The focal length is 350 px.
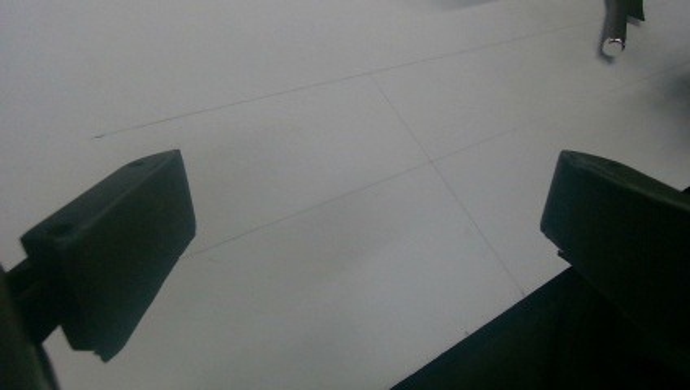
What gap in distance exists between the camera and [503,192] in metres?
0.260

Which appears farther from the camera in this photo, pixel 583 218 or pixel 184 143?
pixel 184 143

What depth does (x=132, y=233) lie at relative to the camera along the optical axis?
0.066m

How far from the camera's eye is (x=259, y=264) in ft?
0.641

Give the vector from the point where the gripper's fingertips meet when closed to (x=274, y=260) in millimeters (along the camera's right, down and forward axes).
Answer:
(-44, 41, 90)

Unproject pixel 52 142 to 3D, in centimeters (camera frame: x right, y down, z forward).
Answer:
(-16.9, -3.1, 20.2)

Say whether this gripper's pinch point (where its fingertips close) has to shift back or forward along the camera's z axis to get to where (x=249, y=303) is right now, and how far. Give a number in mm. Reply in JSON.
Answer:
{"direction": "forward", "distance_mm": 76}

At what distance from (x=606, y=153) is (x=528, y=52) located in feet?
0.410

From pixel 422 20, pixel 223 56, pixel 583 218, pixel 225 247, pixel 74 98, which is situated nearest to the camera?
pixel 583 218

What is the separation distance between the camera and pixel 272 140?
237mm

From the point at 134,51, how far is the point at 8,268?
0.523ft

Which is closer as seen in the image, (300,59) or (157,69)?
(157,69)

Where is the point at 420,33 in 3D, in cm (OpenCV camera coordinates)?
(7.1, -15.3, 33.1)

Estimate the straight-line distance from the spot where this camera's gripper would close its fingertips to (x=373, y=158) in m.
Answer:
0.143

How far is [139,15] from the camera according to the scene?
0.869 ft

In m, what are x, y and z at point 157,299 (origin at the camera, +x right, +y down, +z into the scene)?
(-0.094, 0.052, 0.175)

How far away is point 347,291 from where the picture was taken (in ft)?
0.652

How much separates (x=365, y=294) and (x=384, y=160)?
9.7 centimetres

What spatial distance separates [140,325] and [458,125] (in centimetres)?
25.0

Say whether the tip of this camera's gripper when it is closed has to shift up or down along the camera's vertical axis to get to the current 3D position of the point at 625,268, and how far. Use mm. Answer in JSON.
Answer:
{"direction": "down", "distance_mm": 19}

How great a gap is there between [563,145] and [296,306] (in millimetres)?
259

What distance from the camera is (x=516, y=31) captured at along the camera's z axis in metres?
0.367

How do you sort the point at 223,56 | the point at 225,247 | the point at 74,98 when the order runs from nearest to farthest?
1. the point at 225,247
2. the point at 74,98
3. the point at 223,56

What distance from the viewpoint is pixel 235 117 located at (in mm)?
239

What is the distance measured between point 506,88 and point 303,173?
211mm

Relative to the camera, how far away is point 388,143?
258 mm
